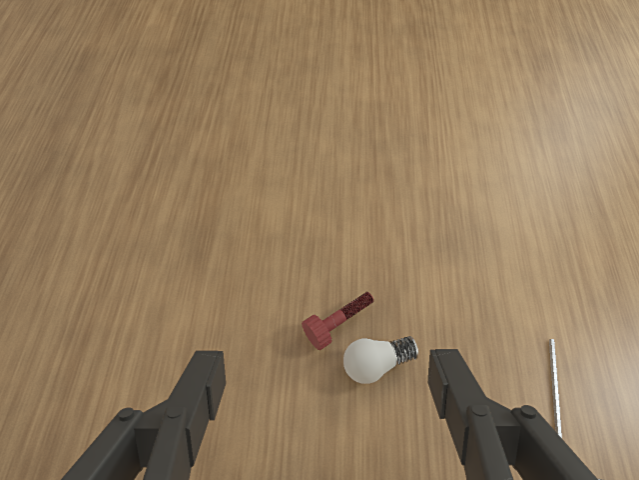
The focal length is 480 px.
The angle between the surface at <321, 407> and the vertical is 90 degrees.
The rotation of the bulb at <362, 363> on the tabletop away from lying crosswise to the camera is 16 degrees.
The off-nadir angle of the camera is 32 degrees.
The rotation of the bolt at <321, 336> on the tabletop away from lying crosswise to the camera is 36 degrees.
